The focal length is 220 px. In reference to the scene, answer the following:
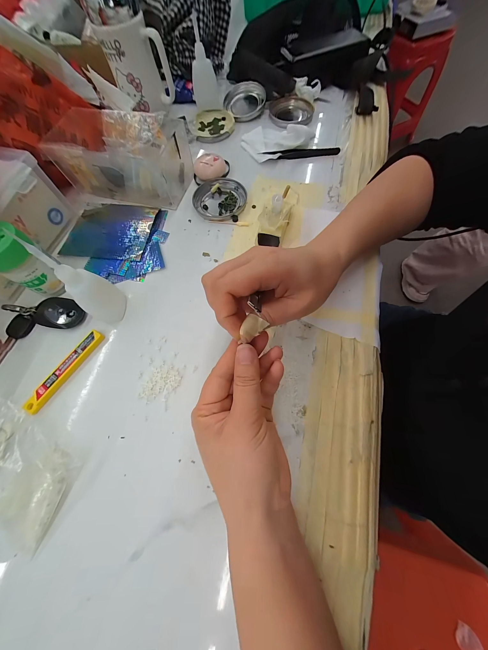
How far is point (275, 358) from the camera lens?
17.8 cm

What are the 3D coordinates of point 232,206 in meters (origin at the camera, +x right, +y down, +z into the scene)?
(-0.017, -0.175, 0.323)

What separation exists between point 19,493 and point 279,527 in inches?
9.36

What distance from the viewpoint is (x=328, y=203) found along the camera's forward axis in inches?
12.66

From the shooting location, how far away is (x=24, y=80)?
0.838 ft

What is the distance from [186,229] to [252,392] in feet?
0.86

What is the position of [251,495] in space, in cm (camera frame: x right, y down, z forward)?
(0.5, 10.9, 14.0)

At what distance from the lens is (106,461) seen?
21.3 centimetres

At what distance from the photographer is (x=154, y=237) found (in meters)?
0.31

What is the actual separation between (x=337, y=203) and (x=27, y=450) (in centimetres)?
47.1

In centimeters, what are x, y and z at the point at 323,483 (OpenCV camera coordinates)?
(7.1, 14.1, 19.5)

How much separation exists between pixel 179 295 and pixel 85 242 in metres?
0.17

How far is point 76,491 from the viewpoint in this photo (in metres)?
0.20

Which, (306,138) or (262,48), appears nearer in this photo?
(306,138)

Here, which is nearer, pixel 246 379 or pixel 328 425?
pixel 246 379

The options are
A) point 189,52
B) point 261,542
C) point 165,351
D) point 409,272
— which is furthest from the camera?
point 409,272

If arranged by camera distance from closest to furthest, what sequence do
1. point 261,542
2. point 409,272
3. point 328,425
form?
1. point 261,542
2. point 328,425
3. point 409,272

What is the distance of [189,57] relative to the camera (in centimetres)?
41.2

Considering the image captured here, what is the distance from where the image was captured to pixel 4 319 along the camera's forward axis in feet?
0.91

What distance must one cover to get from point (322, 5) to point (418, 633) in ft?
3.81

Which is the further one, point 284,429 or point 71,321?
point 71,321

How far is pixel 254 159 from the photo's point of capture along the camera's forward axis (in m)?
0.36

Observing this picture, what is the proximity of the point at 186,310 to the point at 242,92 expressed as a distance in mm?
457
